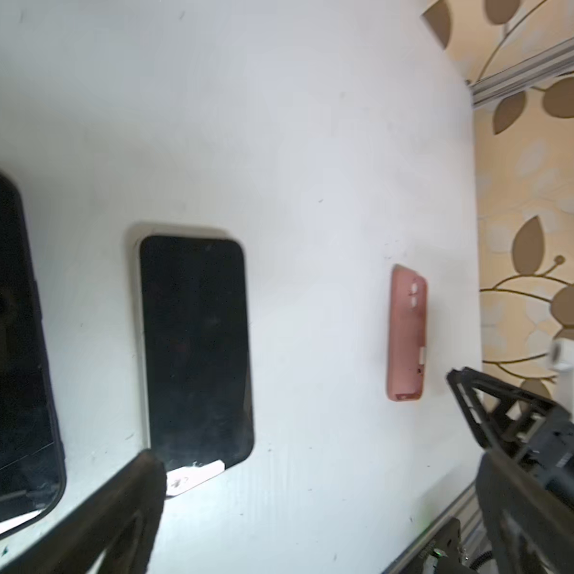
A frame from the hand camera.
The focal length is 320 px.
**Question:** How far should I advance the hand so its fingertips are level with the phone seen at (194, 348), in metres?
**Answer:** approximately 0.109 metres

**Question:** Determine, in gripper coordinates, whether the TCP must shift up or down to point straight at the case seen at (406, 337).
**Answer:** down

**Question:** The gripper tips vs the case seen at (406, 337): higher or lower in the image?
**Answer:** lower

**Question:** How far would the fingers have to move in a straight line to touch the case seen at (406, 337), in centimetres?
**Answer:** approximately 33.4 centimetres

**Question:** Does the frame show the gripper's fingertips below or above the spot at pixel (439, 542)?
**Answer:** above

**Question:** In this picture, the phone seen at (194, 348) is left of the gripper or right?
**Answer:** left

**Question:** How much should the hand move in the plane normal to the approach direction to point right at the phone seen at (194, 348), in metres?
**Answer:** 0.081 metres left / 0.039 metres down

